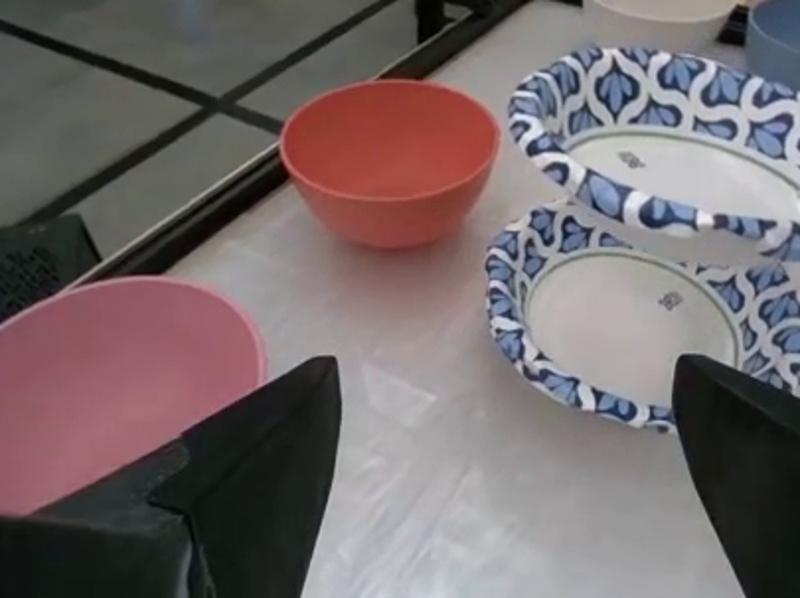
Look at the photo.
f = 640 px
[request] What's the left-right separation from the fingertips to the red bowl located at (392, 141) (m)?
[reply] left by 0.056
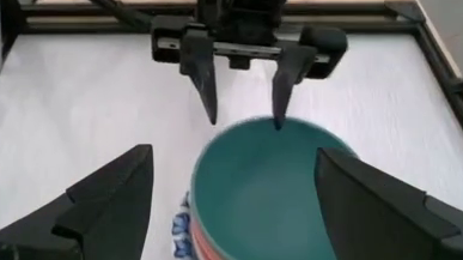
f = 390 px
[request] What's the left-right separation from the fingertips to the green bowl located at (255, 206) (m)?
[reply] right by 0.045
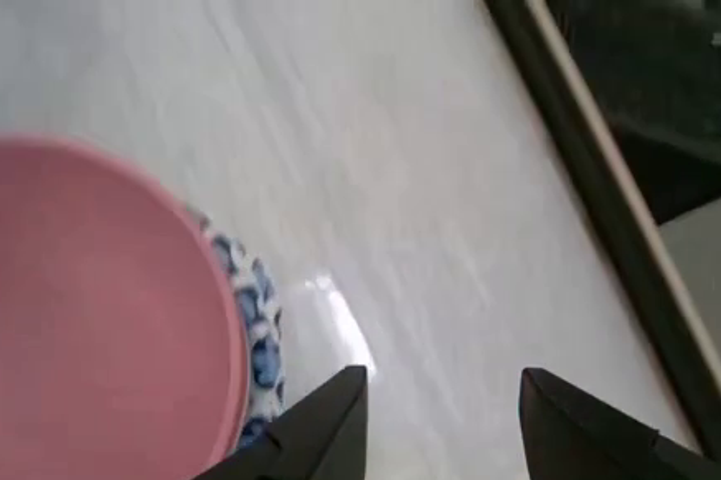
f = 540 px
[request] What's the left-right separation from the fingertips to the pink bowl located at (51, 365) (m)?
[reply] left by 0.135
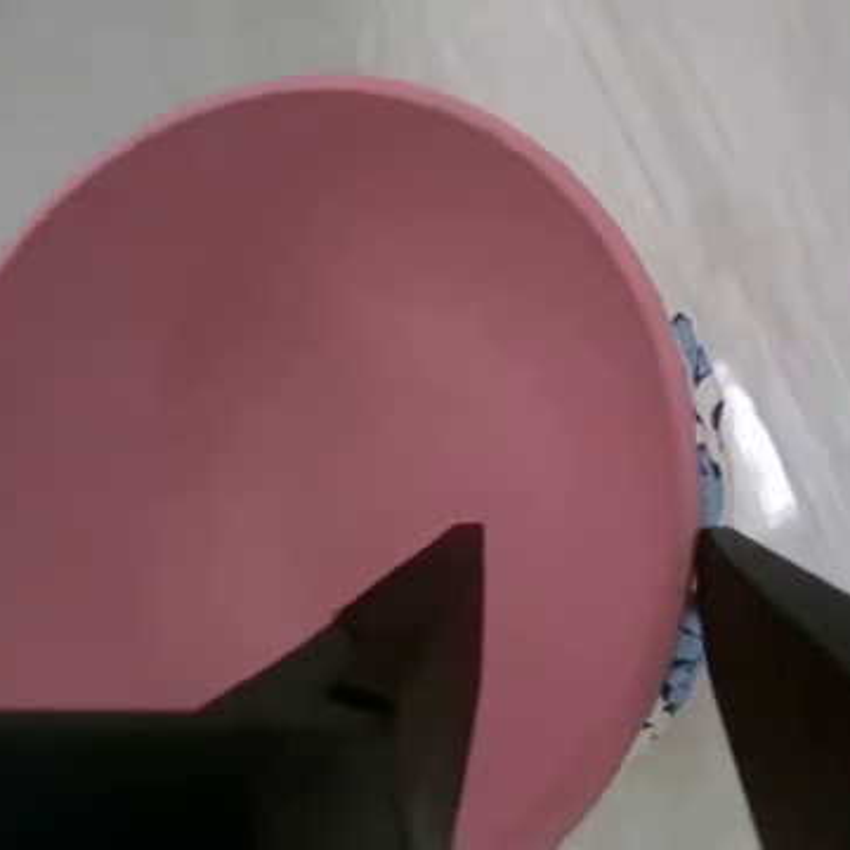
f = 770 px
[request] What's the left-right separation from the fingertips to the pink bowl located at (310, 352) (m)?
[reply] left by 0.059
